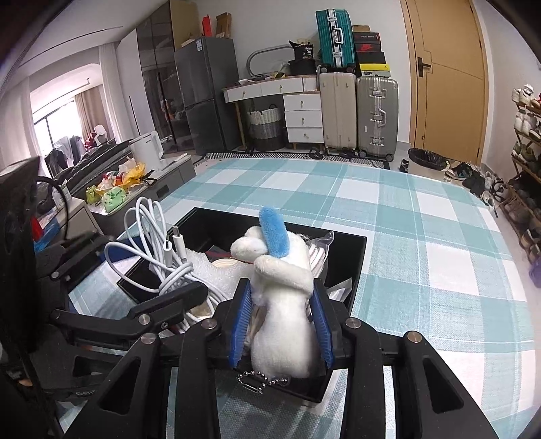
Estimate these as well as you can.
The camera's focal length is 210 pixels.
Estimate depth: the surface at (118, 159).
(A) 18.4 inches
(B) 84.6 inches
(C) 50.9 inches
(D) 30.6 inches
C
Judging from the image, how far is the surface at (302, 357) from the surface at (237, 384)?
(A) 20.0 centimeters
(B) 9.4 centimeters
B
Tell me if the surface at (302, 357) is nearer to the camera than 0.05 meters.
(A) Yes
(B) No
B
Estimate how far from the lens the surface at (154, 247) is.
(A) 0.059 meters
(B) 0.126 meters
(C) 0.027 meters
B
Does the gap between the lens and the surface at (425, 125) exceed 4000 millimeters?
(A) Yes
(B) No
B
